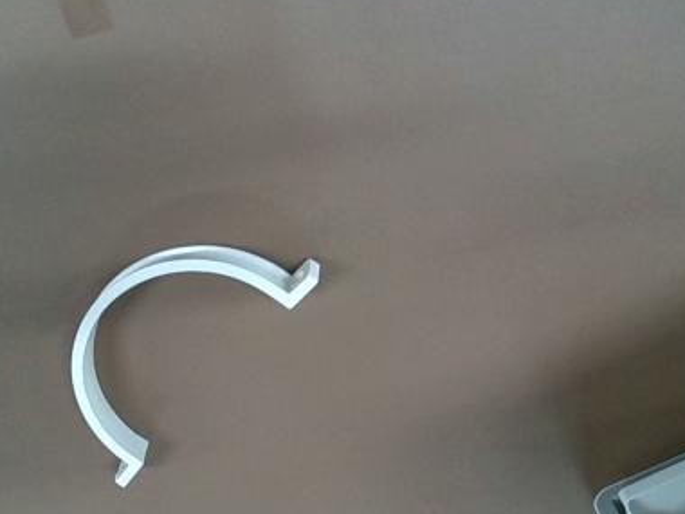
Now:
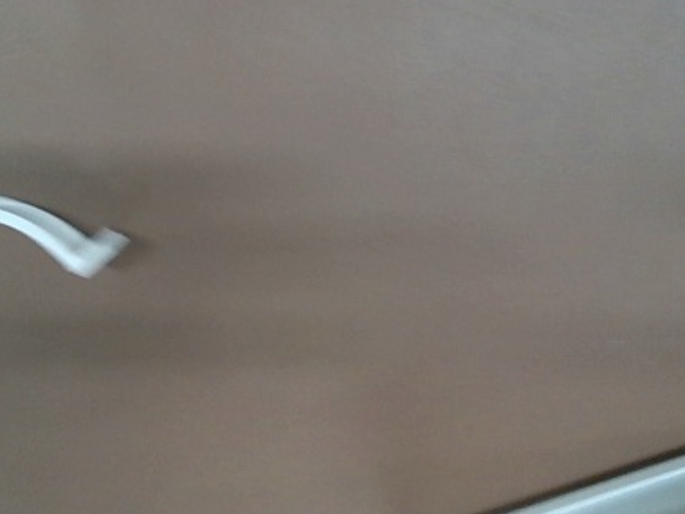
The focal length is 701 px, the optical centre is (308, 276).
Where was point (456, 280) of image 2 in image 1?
[637, 253]
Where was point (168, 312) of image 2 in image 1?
[367, 323]
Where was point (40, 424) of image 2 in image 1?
[259, 437]
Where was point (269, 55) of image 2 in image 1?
[445, 71]
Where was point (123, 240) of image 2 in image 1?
[320, 267]
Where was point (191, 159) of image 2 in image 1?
[378, 182]
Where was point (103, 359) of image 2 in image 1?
[311, 373]
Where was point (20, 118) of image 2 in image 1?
[212, 169]
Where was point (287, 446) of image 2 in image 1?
[485, 423]
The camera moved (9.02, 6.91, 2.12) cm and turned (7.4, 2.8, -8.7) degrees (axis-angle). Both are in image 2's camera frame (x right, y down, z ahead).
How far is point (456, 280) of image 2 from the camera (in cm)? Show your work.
Same point in image 1: (637, 253)
Lens distortion: small
Without the rotation = (637, 253) rotated by (-7.4, -2.8, 8.7) degrees = (592, 390)
Parallax in x = 592 − 456 = 136 px
Pixels from centre = 592 − 308 = 284 px
Depth = (focal length × move right − pixels from centre × move ahead) / parallax = (701 × 9.02 − 284 × 2.12) / 136 = (6323.02 − 602.08) / 136 = 5720.94 / 136 = 42.1 cm
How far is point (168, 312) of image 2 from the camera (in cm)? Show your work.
Same point in image 1: (367, 323)
Lens distortion: small
Without the rotation = (367, 323) rotated by (-7.4, -2.8, 8.7) degrees = (319, 421)
Parallax in x = 319 − 168 = 151 px
Pixels from centre = 319 − 308 = 11 px
Depth = (focal length × move right − pixels from centre × move ahead) / parallax = (701 × 9.02 − 11 × 2.12) / 151 = (6323.02 − 23.32) / 151 = 6299.7 / 151 = 41.7 cm
